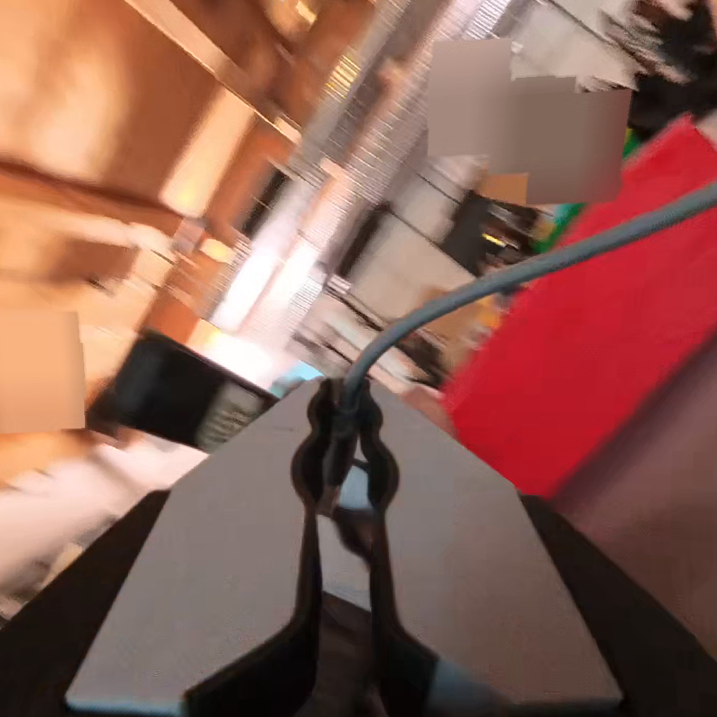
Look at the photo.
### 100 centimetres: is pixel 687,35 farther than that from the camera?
yep

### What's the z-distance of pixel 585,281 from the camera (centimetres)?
Depth: 38.0 centimetres.

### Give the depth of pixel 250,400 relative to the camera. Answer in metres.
It's roughly 0.300 metres from the lens.

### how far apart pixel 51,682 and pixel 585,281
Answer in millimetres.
About 377 millimetres.

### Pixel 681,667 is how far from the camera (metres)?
Depth: 0.064 metres.

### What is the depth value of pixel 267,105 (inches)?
183.6 inches, roughly.

